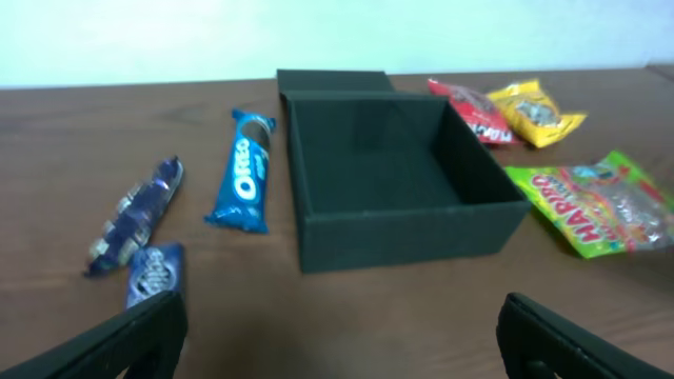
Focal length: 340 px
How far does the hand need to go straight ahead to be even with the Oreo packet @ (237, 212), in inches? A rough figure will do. 8 in from the fingertips.
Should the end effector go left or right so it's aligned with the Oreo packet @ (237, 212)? Should be left.
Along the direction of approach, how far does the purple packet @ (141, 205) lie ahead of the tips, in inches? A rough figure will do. 8 in from the fingertips.
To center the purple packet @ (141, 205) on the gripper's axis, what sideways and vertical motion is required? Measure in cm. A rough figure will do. Move 19 cm to the left and 8 cm down.
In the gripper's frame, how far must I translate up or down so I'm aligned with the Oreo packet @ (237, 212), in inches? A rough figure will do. The up/down offset of the Oreo packet @ (237, 212) from the tool axis, in the gripper's own frame, is 3 in down.
